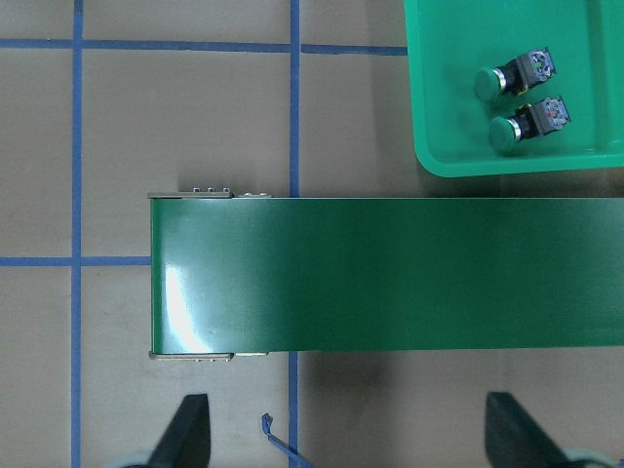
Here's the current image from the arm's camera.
<question>Looking at this photo, what's the depth of pixel 331,233, in centimeters? Just the number.</question>
<answer>43.5</answer>
<question>Let me know whether pixel 390,327 is farther from the camera than 110 cm. (yes/no)</question>
<answer>no</answer>
<question>need distance pixel 390,327 to pixel 598,165
Report lengths in centimeters. Just the number.</question>
<answer>29.5</answer>
<question>Is pixel 582,134 at less than 100 cm from the camera? (yes/no)</question>
<answer>yes</answer>
<question>Estimate the camera's range to pixel 119,343. Report lengths in centimeters. Just the number.</question>
<answer>49.9</answer>
<question>Is pixel 195,406 less than 23 cm from the camera? (yes/no)</question>
<answer>yes</answer>
